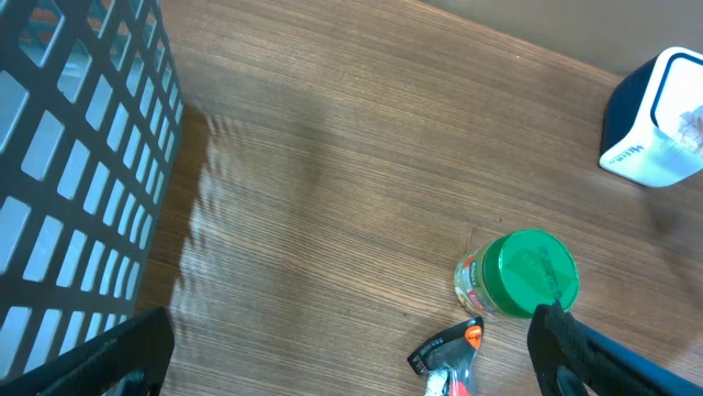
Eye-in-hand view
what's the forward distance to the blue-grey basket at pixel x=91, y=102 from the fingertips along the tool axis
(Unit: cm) 10.1
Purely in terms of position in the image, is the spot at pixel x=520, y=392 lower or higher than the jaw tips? lower
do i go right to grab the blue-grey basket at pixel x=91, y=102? no
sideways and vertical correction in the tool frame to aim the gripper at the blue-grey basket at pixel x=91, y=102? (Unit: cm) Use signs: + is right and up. [-12.5, 3.9]
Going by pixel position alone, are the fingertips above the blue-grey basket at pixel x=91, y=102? no
